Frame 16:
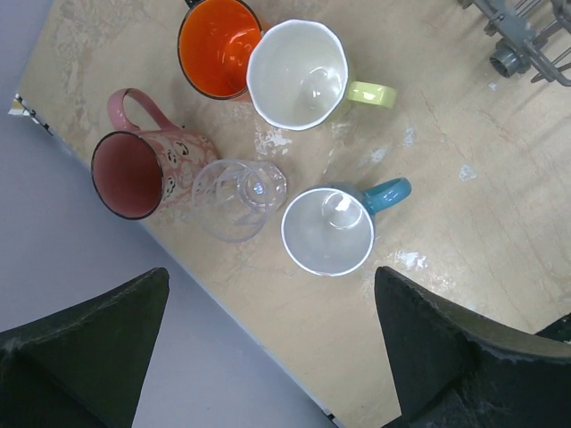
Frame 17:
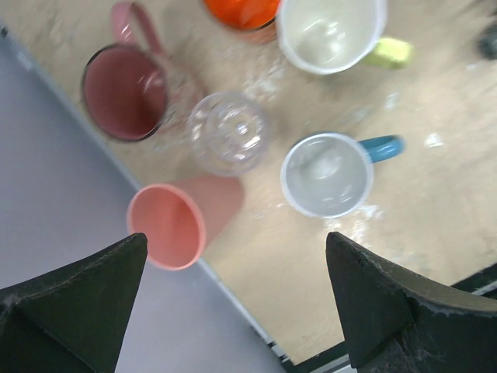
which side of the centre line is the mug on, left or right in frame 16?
Left.
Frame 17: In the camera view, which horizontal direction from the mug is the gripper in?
Left.
